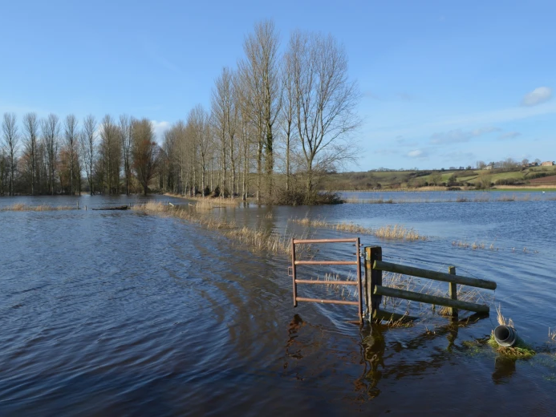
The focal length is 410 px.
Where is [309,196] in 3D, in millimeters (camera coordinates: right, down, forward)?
(3723, -1386, 48650)

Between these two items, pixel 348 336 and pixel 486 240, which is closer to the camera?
pixel 348 336

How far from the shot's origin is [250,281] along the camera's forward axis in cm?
1251

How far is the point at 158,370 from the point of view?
21.4 feet

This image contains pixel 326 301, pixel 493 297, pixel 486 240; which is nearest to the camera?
pixel 326 301

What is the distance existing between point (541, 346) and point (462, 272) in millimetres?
6146

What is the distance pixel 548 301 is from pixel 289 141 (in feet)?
132

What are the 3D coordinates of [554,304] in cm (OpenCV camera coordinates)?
(680, 235, 988)

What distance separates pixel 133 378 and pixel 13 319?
470 centimetres

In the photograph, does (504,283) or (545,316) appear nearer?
(545,316)

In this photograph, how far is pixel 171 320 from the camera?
29.8 ft

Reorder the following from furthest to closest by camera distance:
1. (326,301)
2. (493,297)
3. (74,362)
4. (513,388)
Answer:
(493,297), (326,301), (74,362), (513,388)

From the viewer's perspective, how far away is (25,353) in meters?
7.37

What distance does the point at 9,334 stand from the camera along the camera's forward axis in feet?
27.1

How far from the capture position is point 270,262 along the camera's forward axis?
50.6 ft

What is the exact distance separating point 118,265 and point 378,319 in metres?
10.7

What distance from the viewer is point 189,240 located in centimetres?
2151

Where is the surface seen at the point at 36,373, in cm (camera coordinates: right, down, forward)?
(-376, 257, 654)

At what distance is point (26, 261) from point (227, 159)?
43063 mm

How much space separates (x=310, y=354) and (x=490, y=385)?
2.82 meters

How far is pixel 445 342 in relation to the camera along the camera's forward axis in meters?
7.54

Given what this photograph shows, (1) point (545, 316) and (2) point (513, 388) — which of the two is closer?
(2) point (513, 388)

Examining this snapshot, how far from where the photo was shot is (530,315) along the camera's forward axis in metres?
9.06
